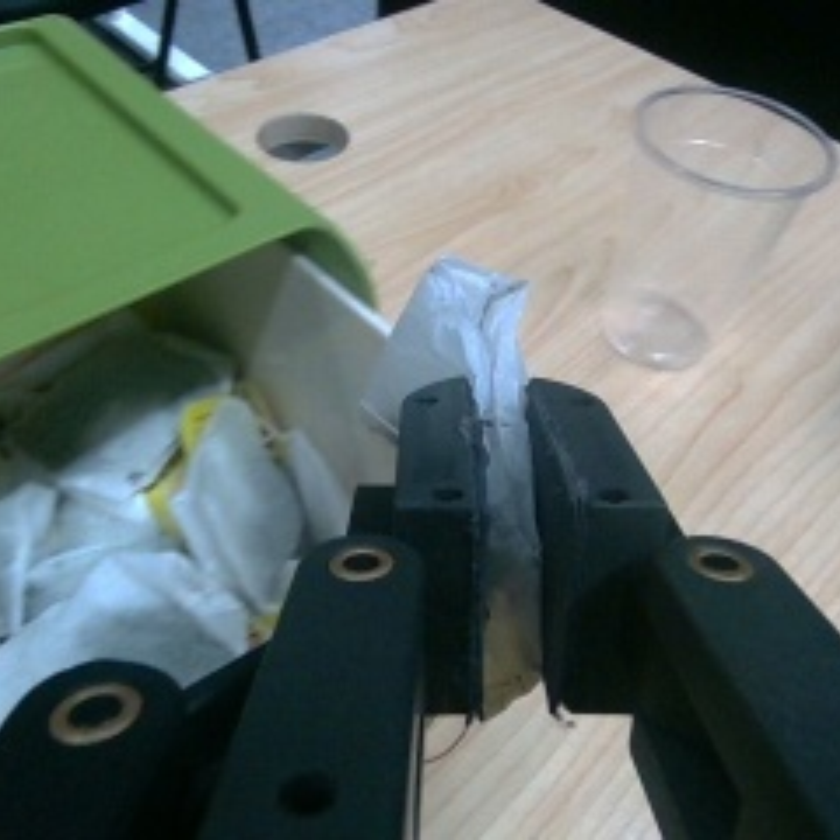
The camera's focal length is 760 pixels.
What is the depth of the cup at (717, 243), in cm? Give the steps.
True size ≈ 10.6 cm
Edges: (696, 363), (745, 91)
Size in pixels = sqrt((745 - 696)^2 + (363 - 91)^2) = 276 px
Depth = focal length * true size / size in pixels = 760 * 10.6 / 276 = 29.2 cm
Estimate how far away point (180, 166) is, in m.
0.171
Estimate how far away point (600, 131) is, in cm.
44.3
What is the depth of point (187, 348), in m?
0.218
